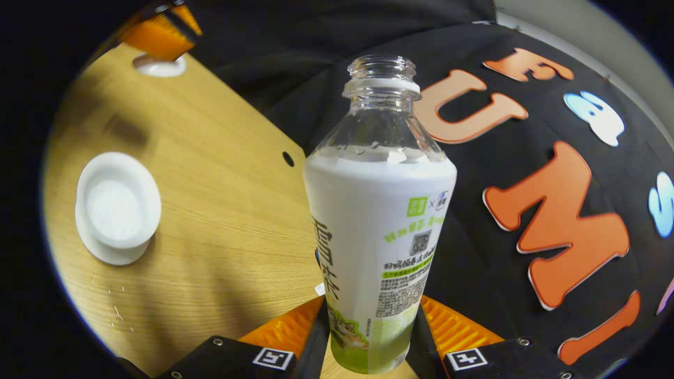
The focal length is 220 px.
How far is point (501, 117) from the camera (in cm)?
46.9
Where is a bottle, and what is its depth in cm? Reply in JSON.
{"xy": [378, 170], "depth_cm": 6.2}
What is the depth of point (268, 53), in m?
0.604
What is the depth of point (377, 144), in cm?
6.7
